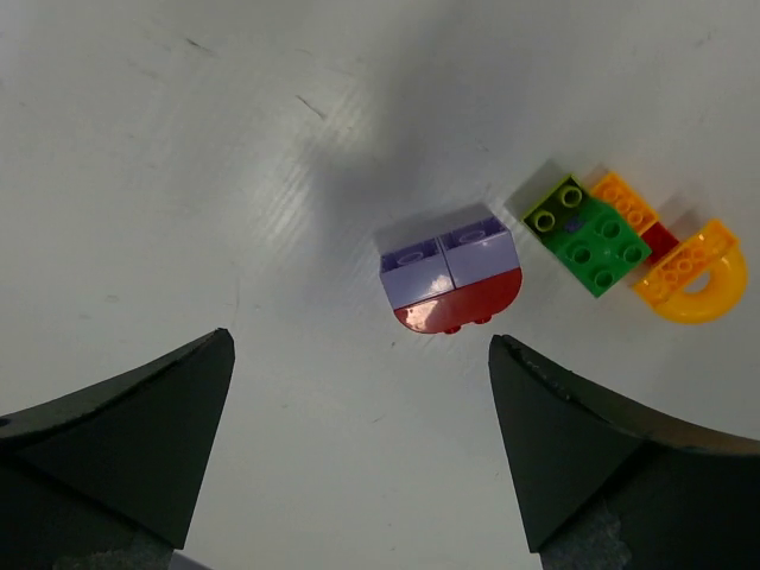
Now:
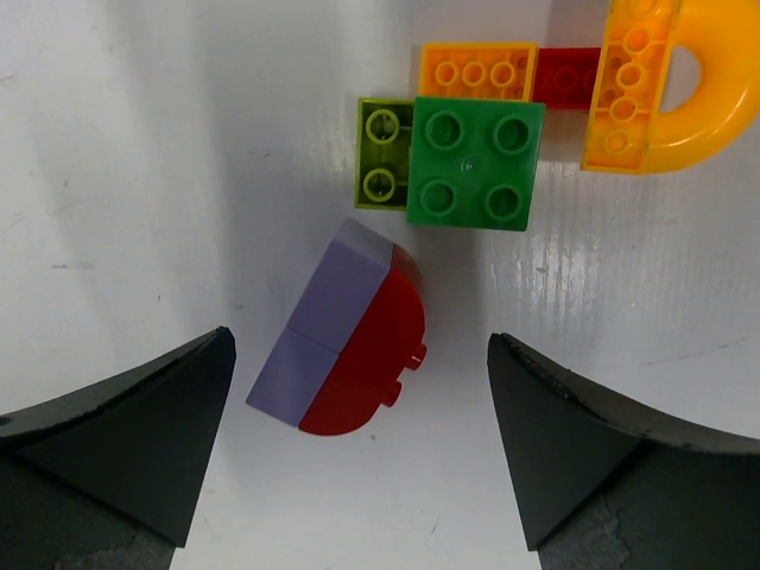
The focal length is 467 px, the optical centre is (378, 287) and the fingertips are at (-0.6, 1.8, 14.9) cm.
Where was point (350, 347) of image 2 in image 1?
[463, 289]
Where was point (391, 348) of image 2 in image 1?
[479, 306]
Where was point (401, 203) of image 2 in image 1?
[543, 238]
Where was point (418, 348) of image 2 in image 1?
[488, 317]
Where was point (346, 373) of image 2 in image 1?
[446, 301]
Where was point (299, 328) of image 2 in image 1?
[449, 259]
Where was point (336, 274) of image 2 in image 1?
[493, 248]
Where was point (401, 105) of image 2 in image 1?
[585, 193]
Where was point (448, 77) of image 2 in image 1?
[610, 197]
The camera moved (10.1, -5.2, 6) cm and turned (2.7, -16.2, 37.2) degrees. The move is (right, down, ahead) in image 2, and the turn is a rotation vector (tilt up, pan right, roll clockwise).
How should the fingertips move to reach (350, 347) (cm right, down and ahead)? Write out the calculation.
In image 1: (463, 289)
Lens distortion: small
With the camera's turn undone = (463, 289) rotated by (-2.7, 16.2, -37.2) degrees = (590, 210)
Parallax in x = 590 - 350 = 240 px
Pixels from centre = 590 - 378 = 212 px
Depth = (focal length * move right - pixels from centre * move ahead) / parallax = (467 * 10.1 - 212 * 6) / 240 = (4716.7 - 1272) / 240 = 3444.7 / 240 = 14.4 cm
Right of the camera = (x - centre x) * depth / focal length = (350 - 378) * 14.4 / 467 = -0.9 cm
Down from the camera = (y - centre y) * depth / focal length = (347 - 287) * 14.4 / 467 = 1.9 cm
Offset = (right, down, depth) - fingertips = (-0.9, 1.9, 14.4) - (-0.6, 1.8, 14.9) = (-0.3, 0.1, -0.5) cm
If I closed now, would that point be between the fingertips? yes
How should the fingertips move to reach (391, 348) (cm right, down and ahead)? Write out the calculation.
In image 1: (479, 306)
Lens distortion: small
With the camera's turn undone = (479, 306) rotated by (-2.7, 16.2, -37.2) degrees = (617, 213)
Parallax in x = 617 - 391 = 226 px
Pixels from centre = 617 - 378 = 239 px
Depth = (focal length * move right - pixels from centre * move ahead) / parallax = (467 * 10.1 - 239 * 6) / 226 = (4716.7 - 1434) / 226 = 3282.7 / 226 = 14.5 cm
Right of the camera = (x - centre x) * depth / focal length = (391 - 378) * 14.5 / 467 = 0.4 cm
Down from the camera = (y - centre y) * depth / focal length = (348 - 287) * 14.5 / 467 = 1.9 cm
Offset = (right, down, depth) - fingertips = (0.4, 1.9, 14.5) - (-0.6, 1.8, 14.9) = (1.0, 0.1, -0.4) cm
If I closed now, would that point be between the fingertips? yes
